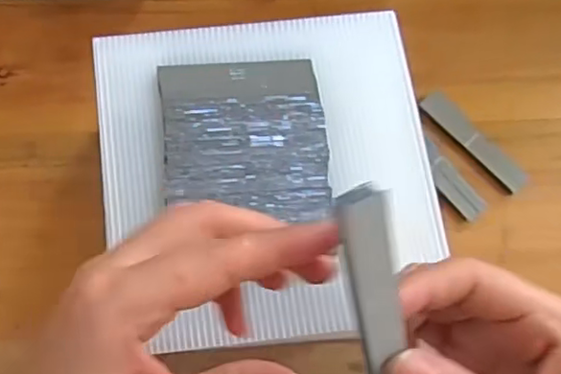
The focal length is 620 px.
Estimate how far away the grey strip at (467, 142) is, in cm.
40.4
